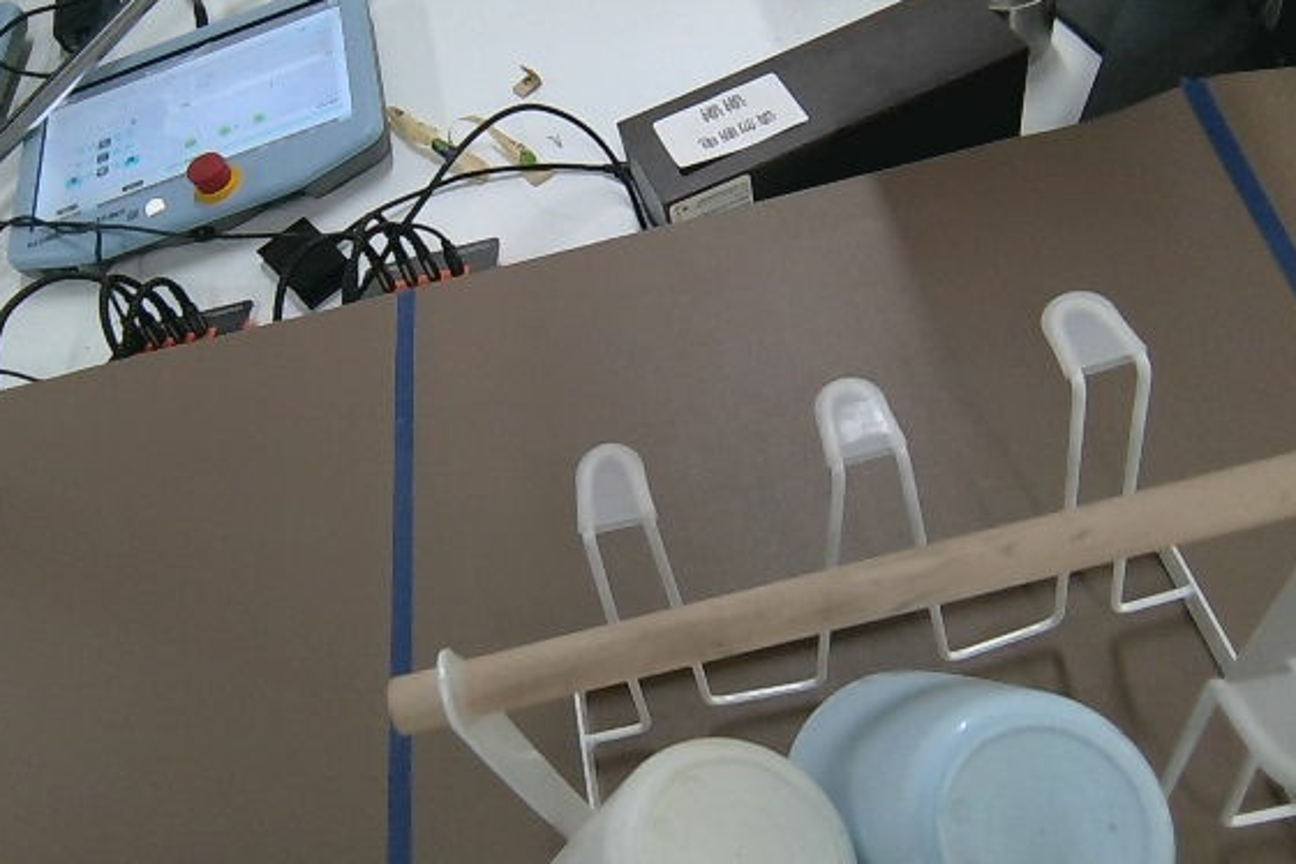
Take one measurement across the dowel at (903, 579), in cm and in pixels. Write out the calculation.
Physical size ≈ 1.2 cm
Edges: (897, 553), (911, 609)
Size in the image = √((911 - 897)² + (609 - 553)²) = 58 px
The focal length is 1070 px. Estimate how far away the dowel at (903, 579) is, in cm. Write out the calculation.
Depth = focal length · physical size / size in the image = 1070 · 1.2 / 58 = 22.1 cm
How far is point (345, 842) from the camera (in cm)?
41.5
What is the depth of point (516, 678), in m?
0.242
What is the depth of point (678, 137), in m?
0.632
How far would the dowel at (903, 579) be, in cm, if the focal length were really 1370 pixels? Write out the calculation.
Depth = focal length · physical size / size in the image = 1370 · 1.2 / 58 = 28.3 cm
